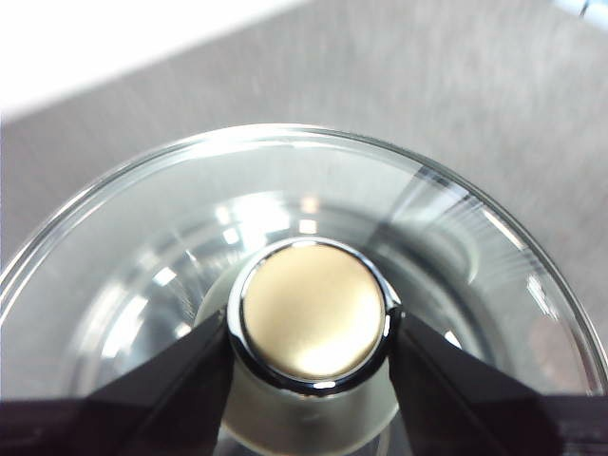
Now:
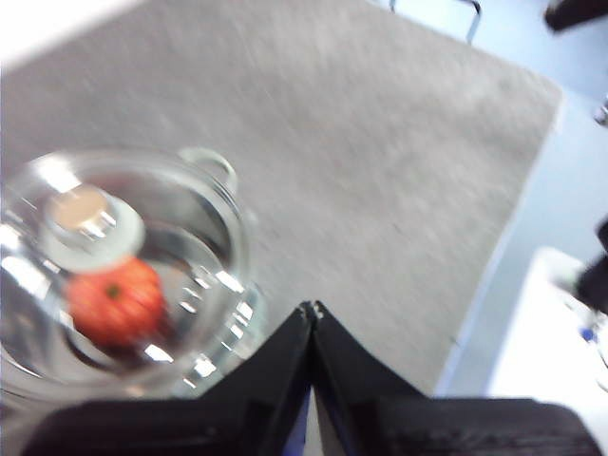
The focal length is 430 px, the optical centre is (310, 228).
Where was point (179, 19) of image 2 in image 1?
[364, 19]
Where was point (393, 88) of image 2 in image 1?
out of view
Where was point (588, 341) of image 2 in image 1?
out of view
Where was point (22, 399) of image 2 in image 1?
out of view
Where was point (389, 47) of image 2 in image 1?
out of view
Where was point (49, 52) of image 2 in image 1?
[219, 40]
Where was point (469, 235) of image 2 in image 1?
out of view
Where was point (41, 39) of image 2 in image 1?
[212, 24]
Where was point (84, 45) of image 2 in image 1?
[257, 36]
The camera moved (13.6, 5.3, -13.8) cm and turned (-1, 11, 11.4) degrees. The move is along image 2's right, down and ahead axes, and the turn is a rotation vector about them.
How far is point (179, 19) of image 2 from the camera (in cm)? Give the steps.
Same point in image 1: (364, 19)
Lens distortion: small
Corrected for the turn = (364, 19) rotated by (1, -11, -11.4) degrees = (238, 10)
Disparity in x = 238 - 179 = 59 px
Pixels from centre = 238 - 310 = -72 px
Depth = (focal length * move right - pixels from centre * move ahead) / disparity = (430 * 13.6 - (-72) * (-13.8)) / 59 = (5848 - 993.6) / 59 = 4854.4 / 59 = 82.3 cm
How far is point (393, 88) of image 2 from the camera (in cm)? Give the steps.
Same point in image 1: out of view, so can't triangulate
Depth ~ 76.7 cm
